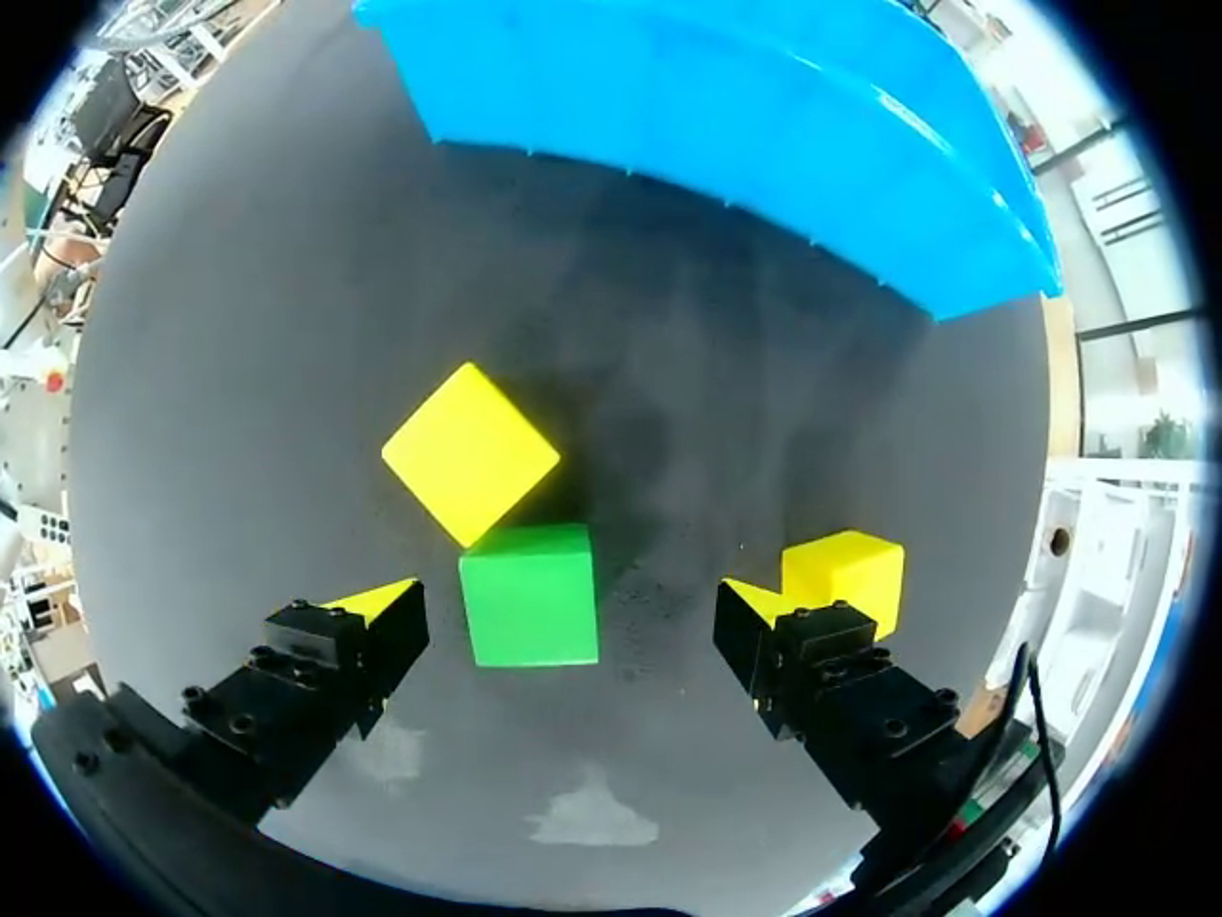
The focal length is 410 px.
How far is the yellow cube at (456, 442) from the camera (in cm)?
8.7
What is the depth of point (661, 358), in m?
0.11
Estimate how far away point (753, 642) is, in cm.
8.4
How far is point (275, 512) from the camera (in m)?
0.11
